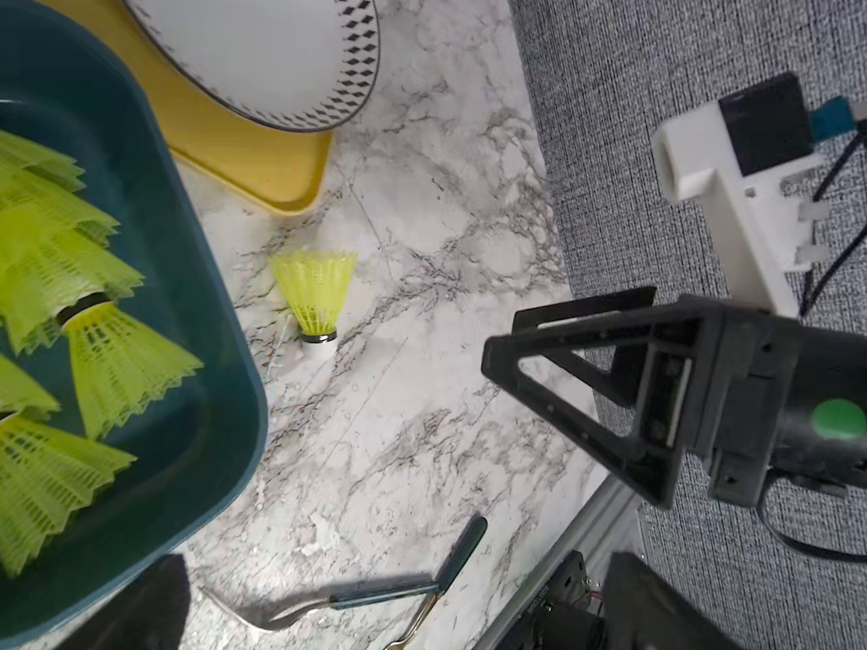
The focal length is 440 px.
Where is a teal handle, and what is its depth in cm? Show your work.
Position in the image: (478, 523)
Endpoints: (438, 592), (484, 517)
Size in pixels = sqrt((484 - 438)^2 + (592 - 517)^2) = 88 px
Physical size: about 8.2 cm
Depth = focal length * physical size / size in pixels = 440 * 8.2 / 88 = 41.0 cm
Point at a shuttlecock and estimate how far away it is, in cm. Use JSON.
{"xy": [40, 471], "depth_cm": 20.4}
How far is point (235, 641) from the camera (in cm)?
29.0
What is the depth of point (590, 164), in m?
0.647
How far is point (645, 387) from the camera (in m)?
0.144
